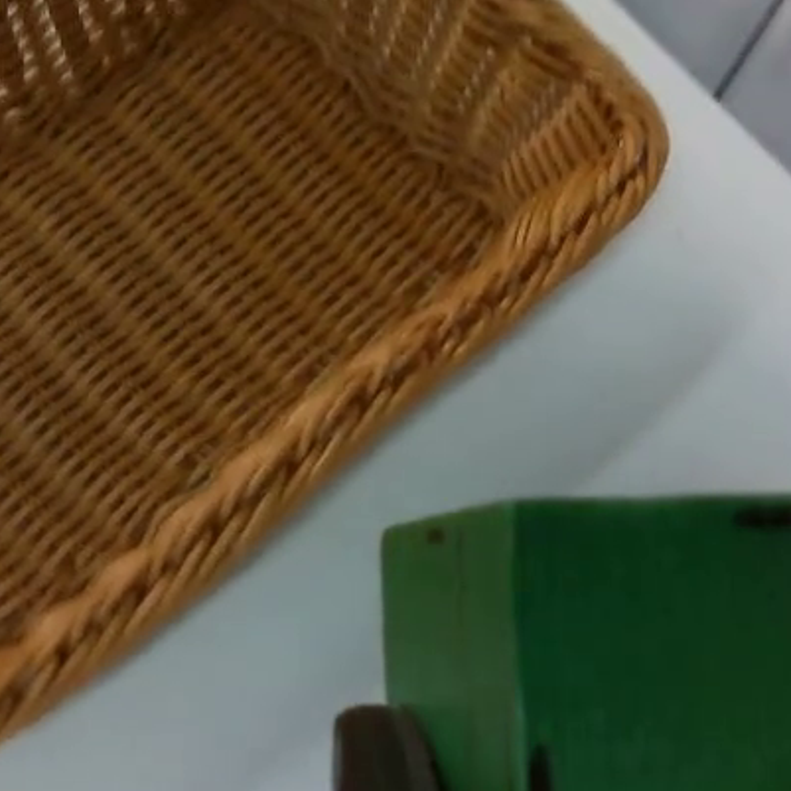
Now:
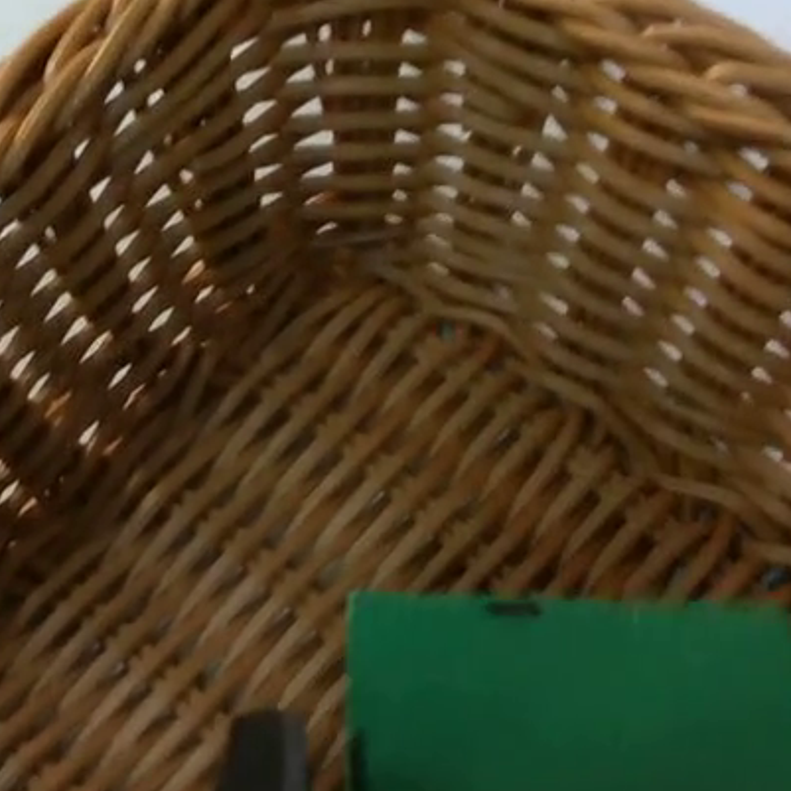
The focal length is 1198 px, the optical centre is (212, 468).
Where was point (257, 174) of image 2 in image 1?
out of view
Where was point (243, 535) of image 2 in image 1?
[177, 115]
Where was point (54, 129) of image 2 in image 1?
out of view
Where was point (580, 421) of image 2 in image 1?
[344, 85]
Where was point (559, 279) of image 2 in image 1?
[342, 11]
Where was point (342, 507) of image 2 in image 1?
[226, 110]
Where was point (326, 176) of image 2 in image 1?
out of view
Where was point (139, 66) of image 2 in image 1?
out of view
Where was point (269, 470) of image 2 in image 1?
[193, 88]
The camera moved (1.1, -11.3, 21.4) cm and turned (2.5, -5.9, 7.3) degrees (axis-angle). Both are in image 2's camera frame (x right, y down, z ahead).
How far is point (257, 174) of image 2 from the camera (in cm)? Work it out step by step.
In image 1: out of view, so can't triangulate
Depth by eye ~ 19.9 cm
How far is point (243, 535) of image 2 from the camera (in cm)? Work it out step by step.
In image 1: (177, 115)
Lens distortion: small
Corrected for the turn = (177, 115) rotated by (-2.5, 5.9, -7.3) degrees = (259, 170)
Disparity in y = 170 - 535 = -365 px
Pixels from centre = 170 - 468 = -298 px
Depth = (focal length * move down - pixels from centre * move ahead) / disparity = (1198 * (-11.3) - (-298) * 21.4) / (-365) = (-13537.4 - (-6377.2)) / (-365) = -7160.2 / (-365) = 19.6 cm
